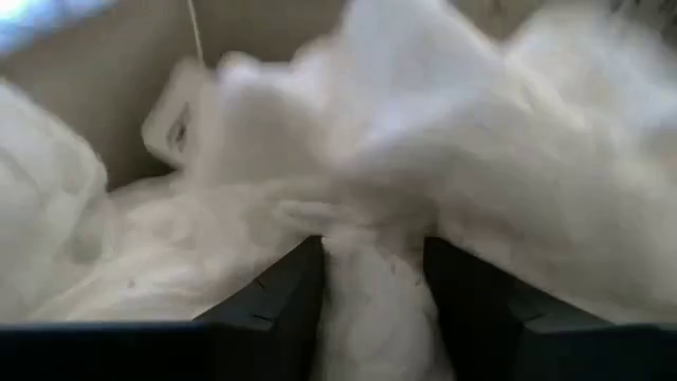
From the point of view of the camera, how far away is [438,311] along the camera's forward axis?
93mm

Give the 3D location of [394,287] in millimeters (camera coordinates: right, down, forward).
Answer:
(12, 24, 86)

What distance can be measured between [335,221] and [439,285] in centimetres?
3.3

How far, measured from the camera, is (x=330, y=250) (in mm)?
94

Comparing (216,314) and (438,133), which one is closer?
(216,314)

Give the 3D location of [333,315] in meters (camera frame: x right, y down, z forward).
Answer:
(-0.003, 0.031, 0.085)

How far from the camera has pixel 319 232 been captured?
0.098 meters

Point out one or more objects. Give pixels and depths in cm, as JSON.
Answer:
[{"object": "bunched white garment", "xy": [360, 212], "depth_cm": 9.6}]

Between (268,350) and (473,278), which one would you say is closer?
(268,350)

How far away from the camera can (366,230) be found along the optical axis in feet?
0.313

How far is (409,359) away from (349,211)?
0.040 meters

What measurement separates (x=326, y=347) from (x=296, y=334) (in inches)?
0.61

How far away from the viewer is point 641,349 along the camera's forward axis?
0.122 ft

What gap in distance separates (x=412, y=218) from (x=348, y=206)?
0.018 m

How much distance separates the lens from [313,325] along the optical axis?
0.280ft

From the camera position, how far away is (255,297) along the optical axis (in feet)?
0.217

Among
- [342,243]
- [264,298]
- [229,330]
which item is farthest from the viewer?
[342,243]

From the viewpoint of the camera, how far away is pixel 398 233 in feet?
0.317
